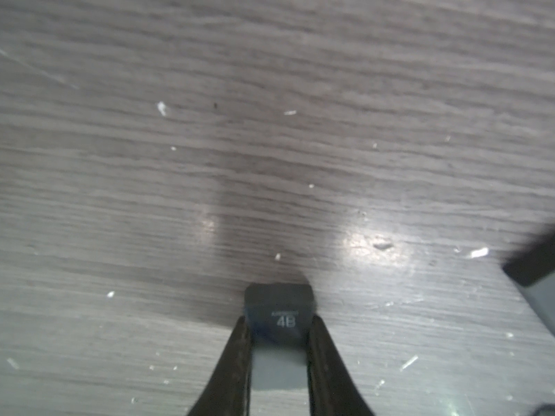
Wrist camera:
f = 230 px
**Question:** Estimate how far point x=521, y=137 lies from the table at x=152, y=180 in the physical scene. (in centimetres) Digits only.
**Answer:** 11.1

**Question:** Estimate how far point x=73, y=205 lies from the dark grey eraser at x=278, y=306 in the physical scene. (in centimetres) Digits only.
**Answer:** 7.5

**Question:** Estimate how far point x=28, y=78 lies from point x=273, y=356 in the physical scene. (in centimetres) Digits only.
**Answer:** 10.9

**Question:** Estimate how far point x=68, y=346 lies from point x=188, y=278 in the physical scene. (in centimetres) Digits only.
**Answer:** 6.8

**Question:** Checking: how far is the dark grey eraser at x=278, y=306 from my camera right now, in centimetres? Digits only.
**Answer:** 8.1

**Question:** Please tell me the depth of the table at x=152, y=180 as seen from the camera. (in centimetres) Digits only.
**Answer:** 7.2

